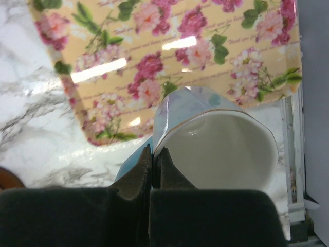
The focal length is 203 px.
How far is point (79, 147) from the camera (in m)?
0.308
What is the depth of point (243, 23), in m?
0.243
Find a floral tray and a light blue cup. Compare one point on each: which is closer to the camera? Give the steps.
Floral tray: pixel (128, 61), depth ≈ 26.1 cm
Light blue cup: pixel (221, 148), depth ≈ 19.5 cm
Depths: 19.5 < 26.1
Closer to the camera: light blue cup
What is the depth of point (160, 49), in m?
0.255
